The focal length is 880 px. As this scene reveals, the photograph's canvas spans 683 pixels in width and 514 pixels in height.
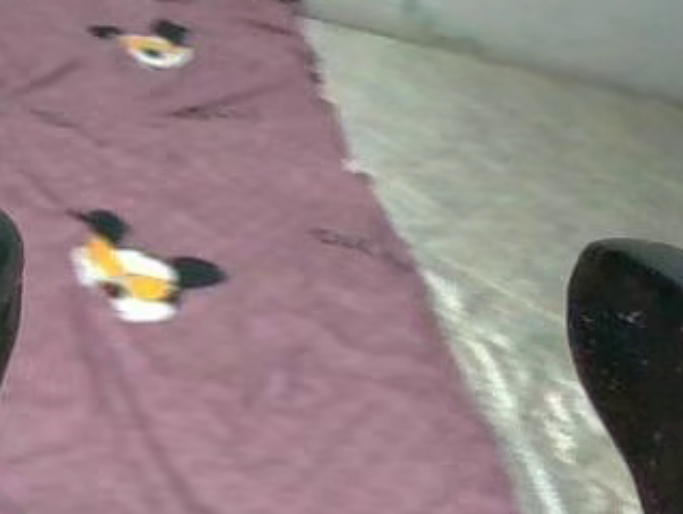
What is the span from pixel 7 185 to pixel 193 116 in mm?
263

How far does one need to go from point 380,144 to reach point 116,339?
0.571 metres

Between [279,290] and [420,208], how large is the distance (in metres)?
0.307

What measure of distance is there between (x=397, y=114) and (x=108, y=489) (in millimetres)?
808

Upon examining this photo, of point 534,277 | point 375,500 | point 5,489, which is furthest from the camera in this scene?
point 534,277

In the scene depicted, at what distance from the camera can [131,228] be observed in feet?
2.458

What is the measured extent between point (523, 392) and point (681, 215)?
59.8 cm

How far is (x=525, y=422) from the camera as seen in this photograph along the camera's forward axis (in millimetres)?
750

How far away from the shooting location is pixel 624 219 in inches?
46.43

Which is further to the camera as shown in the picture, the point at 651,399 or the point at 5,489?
the point at 5,489

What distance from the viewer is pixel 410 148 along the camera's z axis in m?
1.142

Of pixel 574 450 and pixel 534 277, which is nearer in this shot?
pixel 574 450

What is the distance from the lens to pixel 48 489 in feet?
1.663

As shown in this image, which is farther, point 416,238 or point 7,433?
point 416,238

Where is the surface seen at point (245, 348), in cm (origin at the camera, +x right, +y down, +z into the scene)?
(-7.5, 6.9, 66.9)

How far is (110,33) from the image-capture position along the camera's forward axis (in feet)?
3.414

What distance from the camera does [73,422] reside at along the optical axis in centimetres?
55.2

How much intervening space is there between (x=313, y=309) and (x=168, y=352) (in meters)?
0.145

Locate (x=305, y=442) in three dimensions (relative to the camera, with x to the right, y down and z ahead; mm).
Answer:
(-27, 127, 610)

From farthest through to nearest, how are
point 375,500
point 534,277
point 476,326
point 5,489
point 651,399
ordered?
point 534,277 → point 476,326 → point 375,500 → point 5,489 → point 651,399

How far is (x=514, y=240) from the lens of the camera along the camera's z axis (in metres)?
1.015

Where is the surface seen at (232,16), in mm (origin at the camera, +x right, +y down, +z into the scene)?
(-154, -338, 1200)

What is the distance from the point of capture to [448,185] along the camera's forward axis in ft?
3.556
